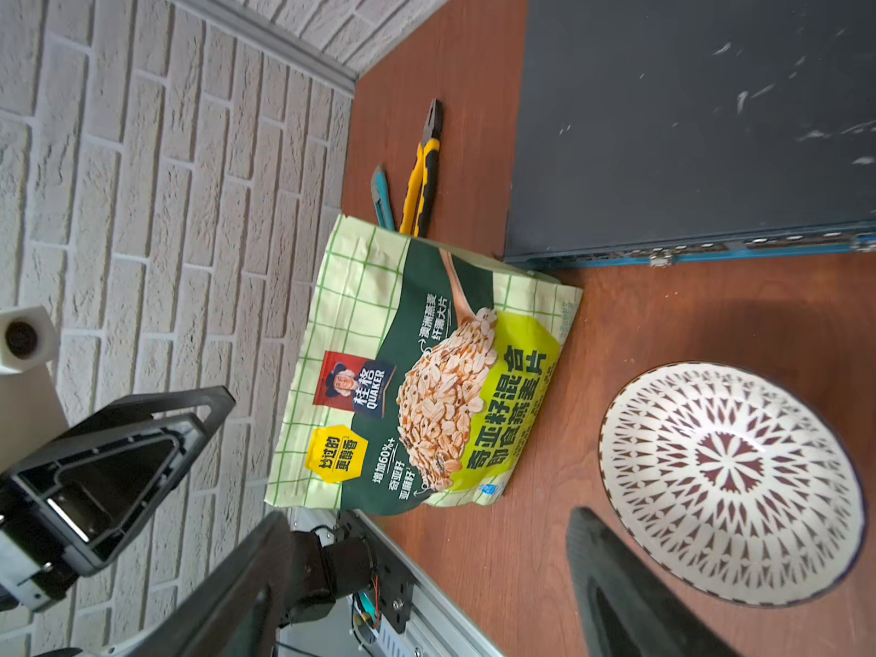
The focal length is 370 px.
> How far does the hand need to go straight ahead to be even with the oat pouch, in cm?
I'd say 16.6cm.
> aim check on the oat pouch, tolerance 3.8cm
Reply YES or NO.
NO
